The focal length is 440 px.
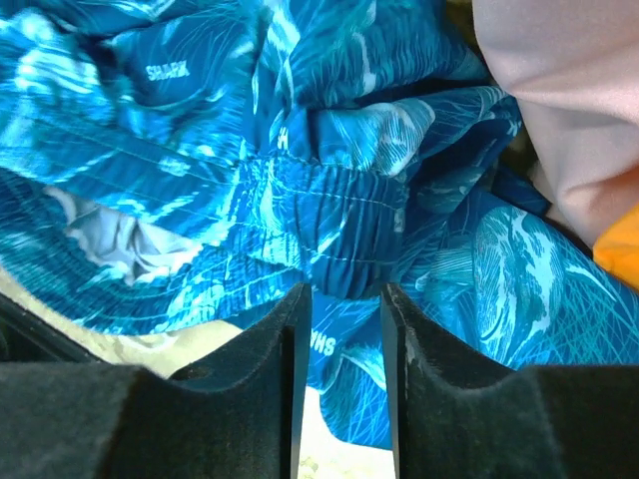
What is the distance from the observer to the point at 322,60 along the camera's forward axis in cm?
16.3

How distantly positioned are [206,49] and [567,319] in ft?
0.714

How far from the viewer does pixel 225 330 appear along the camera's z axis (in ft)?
1.085

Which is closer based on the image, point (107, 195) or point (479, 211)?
point (479, 211)

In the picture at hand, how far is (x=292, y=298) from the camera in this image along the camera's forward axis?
124 mm

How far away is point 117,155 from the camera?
0.240m

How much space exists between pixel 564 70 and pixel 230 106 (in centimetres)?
17.1

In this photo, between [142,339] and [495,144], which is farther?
[142,339]

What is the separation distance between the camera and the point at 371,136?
16.2 cm

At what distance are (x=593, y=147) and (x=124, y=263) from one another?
289 millimetres

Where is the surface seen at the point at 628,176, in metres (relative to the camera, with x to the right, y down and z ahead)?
(0.100, -0.021, 0.132)

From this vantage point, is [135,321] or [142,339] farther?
[142,339]

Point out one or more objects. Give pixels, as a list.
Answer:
- shorts (348, 230)

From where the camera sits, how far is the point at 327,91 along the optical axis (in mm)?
167

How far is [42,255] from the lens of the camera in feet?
0.903

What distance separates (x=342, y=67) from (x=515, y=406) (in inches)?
5.86

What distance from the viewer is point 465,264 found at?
21.4cm

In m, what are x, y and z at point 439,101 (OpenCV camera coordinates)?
(0.049, -0.056, 0.173)
